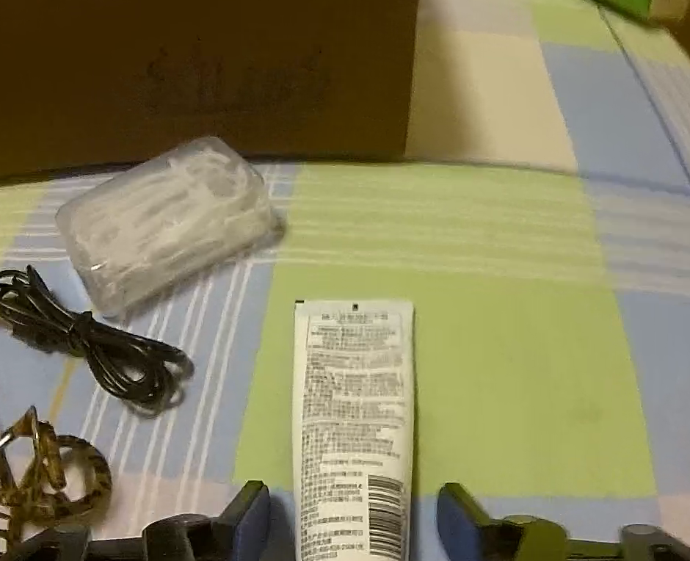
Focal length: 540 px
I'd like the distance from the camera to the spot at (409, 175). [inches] 10.4
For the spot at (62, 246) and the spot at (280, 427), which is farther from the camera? spot at (62, 246)
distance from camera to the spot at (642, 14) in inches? 16.0
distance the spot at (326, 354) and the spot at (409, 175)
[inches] 5.4
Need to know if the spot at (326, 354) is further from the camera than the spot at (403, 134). no
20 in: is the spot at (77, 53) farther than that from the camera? no
